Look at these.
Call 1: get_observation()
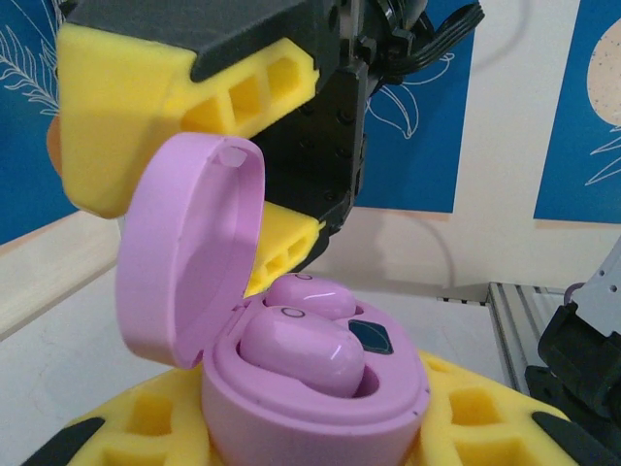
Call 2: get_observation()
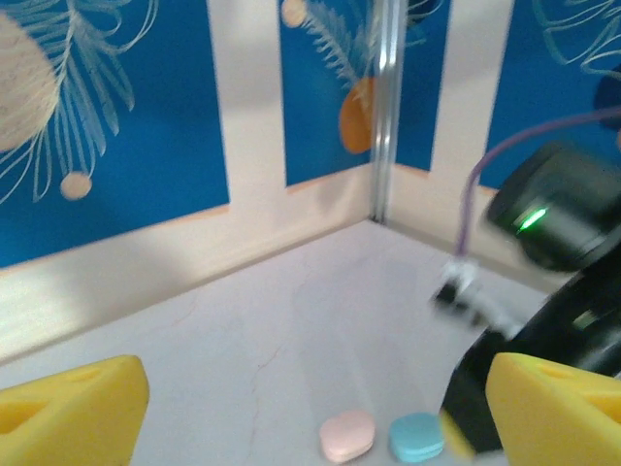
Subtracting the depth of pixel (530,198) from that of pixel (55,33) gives 228 millimetres.
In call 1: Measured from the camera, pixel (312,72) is 93 millimetres away.
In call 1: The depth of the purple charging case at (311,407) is 56 millimetres.
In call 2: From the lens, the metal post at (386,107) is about 843 millimetres away.
